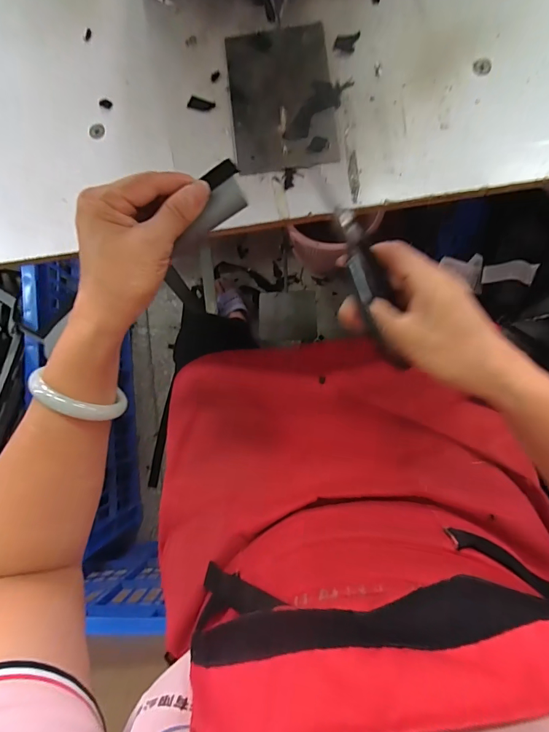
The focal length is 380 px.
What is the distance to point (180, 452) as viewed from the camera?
476 millimetres

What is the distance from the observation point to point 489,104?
0.340 metres

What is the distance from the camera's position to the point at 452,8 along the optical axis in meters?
0.349

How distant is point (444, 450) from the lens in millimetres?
437

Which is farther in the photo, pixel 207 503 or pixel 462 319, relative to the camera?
pixel 207 503

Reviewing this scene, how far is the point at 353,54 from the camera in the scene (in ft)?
1.156

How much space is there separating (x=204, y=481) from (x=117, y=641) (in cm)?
22.6

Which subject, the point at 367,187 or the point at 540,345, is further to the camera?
the point at 540,345

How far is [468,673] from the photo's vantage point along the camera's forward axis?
0.194m

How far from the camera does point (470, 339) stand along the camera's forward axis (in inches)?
10.11

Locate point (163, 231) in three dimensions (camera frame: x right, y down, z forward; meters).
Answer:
(-0.076, -0.091, 0.259)

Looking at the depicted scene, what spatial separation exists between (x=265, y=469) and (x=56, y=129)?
405mm

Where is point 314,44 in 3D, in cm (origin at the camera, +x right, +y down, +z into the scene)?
(3.8, -30.0, 35.6)

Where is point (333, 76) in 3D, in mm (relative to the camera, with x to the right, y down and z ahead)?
(54, -267, 352)

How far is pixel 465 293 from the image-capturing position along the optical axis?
261 mm

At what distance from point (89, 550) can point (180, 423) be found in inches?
20.23

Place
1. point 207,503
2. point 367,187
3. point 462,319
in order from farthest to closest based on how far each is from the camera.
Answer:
point 207,503 > point 367,187 > point 462,319

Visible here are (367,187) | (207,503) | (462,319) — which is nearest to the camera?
(462,319)

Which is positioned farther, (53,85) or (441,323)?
(53,85)

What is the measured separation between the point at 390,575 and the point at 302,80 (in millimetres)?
450

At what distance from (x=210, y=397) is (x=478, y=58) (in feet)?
1.426

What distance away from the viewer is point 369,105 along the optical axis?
0.347m

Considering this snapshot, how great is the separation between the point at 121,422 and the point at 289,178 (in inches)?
30.68
